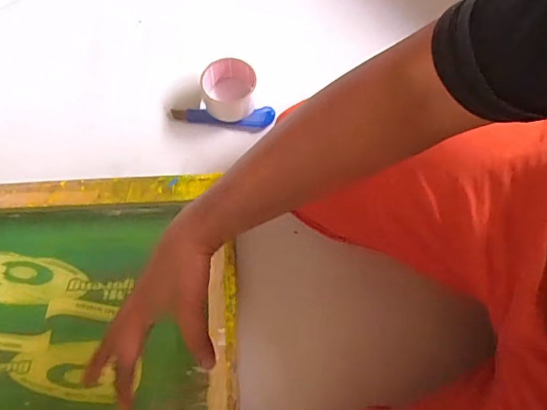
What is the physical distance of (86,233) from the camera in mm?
649

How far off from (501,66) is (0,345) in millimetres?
671

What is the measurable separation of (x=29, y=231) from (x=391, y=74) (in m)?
0.55

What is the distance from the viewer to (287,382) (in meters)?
0.68

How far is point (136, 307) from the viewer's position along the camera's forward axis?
418 mm

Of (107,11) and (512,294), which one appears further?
(107,11)

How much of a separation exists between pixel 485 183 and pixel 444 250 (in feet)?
0.28

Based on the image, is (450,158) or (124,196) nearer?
(450,158)

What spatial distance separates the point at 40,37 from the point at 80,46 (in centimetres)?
6.6

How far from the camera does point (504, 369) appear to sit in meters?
0.48

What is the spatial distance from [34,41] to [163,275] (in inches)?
20.11

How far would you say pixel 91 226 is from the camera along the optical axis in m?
0.65

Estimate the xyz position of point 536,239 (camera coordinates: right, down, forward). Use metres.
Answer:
(0.233, 0.028, 0.452)

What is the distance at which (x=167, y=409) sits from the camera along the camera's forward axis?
583 mm

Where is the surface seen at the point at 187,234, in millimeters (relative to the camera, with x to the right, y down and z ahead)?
(-80, 26, 421)

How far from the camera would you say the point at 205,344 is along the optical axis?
1.428 feet

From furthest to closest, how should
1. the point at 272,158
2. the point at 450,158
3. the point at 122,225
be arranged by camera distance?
1. the point at 122,225
2. the point at 450,158
3. the point at 272,158

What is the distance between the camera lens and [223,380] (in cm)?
58.9

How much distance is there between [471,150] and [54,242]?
546mm

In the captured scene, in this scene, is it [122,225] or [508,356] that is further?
[122,225]

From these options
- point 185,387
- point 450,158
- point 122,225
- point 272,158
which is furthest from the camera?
point 122,225

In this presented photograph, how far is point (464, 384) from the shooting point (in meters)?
0.49

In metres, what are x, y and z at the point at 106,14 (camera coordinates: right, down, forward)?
(-0.268, -0.305, 0.693)
